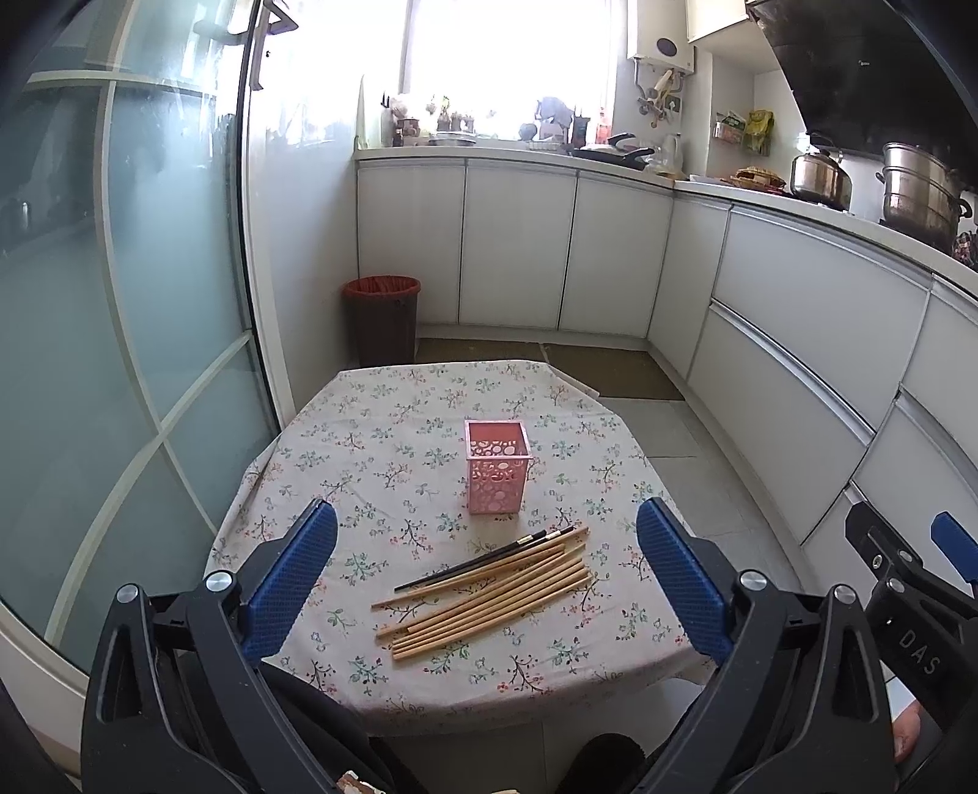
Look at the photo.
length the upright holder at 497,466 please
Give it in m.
Around 0.115 m, longest side.
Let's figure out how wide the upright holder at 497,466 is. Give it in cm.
Best guess: 6.8 cm.
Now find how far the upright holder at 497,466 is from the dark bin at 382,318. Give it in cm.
approx 90.2 cm
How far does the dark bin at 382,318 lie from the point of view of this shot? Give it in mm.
Roughly 1176 mm.
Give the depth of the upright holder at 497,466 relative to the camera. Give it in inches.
Roughly 16.5 in from the viewpoint.
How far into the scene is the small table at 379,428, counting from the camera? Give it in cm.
The depth is 57.9 cm.
